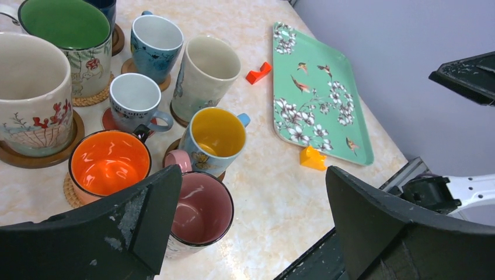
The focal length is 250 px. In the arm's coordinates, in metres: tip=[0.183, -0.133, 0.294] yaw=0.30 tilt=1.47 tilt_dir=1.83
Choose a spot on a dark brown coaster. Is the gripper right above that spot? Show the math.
Dark brown coaster: pixel (11, 157)
Spot straight below the gripper: (168, 252)
Error right in the image ≈ -0.223 m
Error up in the image ≈ 0.095 m
Image right, in the arm's axes = (cos(yaw), sin(yaw)) = (cos(0.30), sin(0.30)) = (0.955, 0.296)
Image up, in the arm's axes = (-sin(yaw), cos(yaw)) = (-0.296, 0.955)
Move = error right × image right + error up × image up = -0.223 × (0.955, 0.296) + 0.095 × (-0.296, 0.955) = (-0.241, 0.025) m
New position = tip + move = (0.183, -0.133) + (-0.241, 0.025) = (-0.058, -0.108) m
Distance to move = √((-0.241)² + 0.025²) = 0.242 m
Lined up (within 0.02 m)? 0.242 ≥ 0.02, so no
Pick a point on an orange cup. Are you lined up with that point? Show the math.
Orange cup: pixel (110, 157)
Spot straight below the gripper: (168, 252)
Error right in the image ≈ -0.109 m
Error up in the image ≈ 0.112 m
Image right, in the arm's axes = (cos(yaw), sin(yaw)) = (cos(0.30), sin(0.30)) = (0.955, 0.296)
Image up, in the arm's axes = (-sin(yaw), cos(yaw)) = (-0.296, 0.955)
Move = error right × image right + error up × image up = -0.109 × (0.955, 0.296) + 0.112 × (-0.296, 0.955) = (-0.137, 0.075) m
New position = tip + move = (0.183, -0.133) + (-0.137, 0.075) = (0.046, -0.058) m
Distance to move = √((-0.137)² + 0.075²) = 0.156 m
Lined up (within 0.02 m)? 0.156 ≥ 0.02, so no
